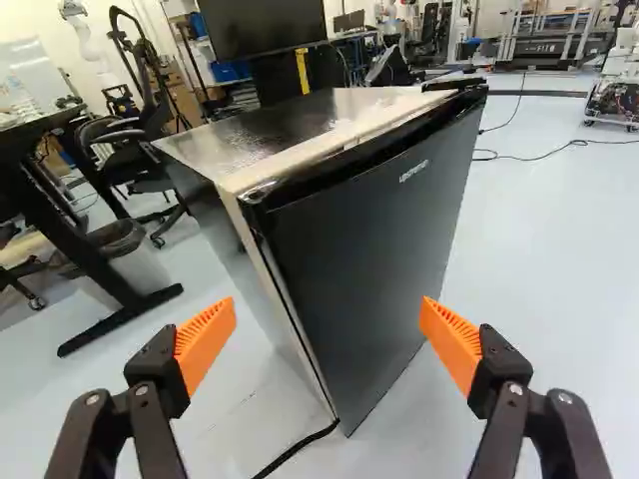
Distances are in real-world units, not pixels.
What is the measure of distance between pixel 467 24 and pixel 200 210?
9.672 meters

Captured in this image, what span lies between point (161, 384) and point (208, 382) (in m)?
0.923

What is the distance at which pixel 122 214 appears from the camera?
175.8 cm

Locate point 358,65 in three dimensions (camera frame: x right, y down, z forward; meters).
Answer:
(0.698, -4.316, 5.594)

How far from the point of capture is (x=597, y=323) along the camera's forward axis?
2.724 ft

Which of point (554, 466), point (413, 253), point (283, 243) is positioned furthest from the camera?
point (413, 253)

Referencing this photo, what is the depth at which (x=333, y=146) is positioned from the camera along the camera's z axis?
0.894 ft

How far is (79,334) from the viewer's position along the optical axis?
1017mm

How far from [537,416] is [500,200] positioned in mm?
1719

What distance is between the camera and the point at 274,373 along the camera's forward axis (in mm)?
828

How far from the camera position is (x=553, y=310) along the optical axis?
887 mm

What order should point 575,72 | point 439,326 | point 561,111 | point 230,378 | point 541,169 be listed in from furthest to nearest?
point 575,72
point 561,111
point 541,169
point 230,378
point 439,326

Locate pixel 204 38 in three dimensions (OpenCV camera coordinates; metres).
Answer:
(-1.729, -2.904, 3.236)

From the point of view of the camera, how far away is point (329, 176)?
25.3 cm

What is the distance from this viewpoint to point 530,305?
0.913 meters

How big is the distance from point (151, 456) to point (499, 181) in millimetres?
2071

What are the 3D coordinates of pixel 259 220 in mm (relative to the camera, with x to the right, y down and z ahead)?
(-62, -25, 210)

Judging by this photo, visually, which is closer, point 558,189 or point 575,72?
point 558,189

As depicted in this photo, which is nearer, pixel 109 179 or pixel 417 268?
pixel 417 268

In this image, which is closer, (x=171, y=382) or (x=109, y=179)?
(x=171, y=382)

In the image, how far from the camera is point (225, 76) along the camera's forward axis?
3.926 meters

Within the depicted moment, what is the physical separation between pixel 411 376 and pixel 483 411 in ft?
2.558

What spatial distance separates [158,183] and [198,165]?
1.372 metres
